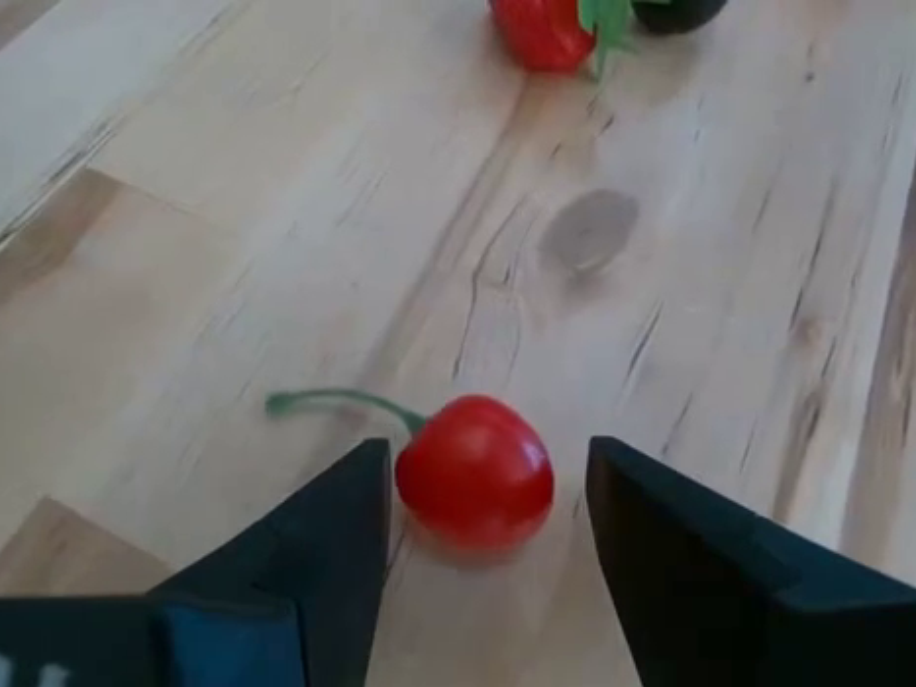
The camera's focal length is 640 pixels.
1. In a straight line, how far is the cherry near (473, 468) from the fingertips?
Looks like 1.1 cm.
